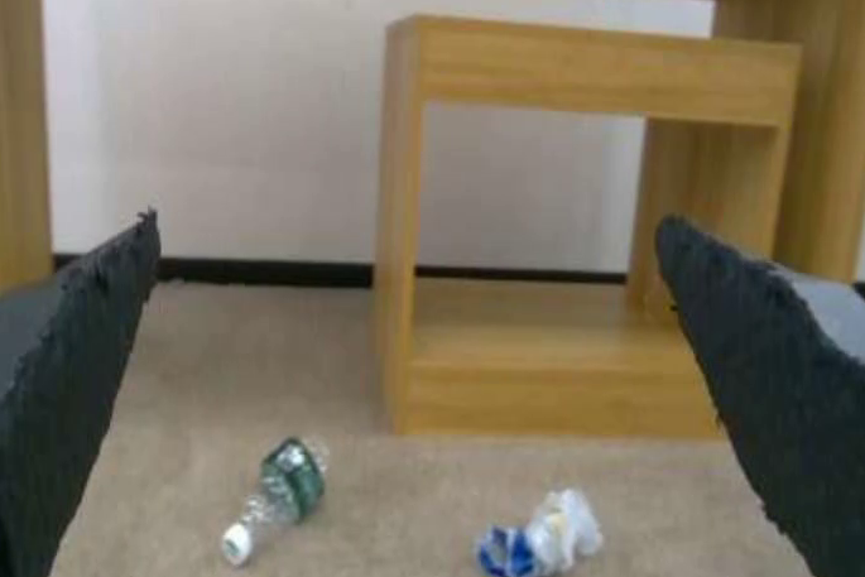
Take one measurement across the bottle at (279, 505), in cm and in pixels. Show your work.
Physical span ≈ 6.4 cm
Edges: (255, 493), (303, 518)
Apparent span = √((303 - 255)² + (518 - 493)²) = 54 px
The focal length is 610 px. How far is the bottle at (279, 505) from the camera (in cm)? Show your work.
Depth = focal length × physical span / apparent span = 610 × 6.4 / 54 = 72.3 cm
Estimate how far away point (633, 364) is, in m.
0.973
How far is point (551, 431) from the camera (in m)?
0.952
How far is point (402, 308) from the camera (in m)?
0.912
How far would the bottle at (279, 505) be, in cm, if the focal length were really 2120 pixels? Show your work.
Depth = focal length × physical span / apparent span = 2120 × 6.4 / 54 = 251.3 cm
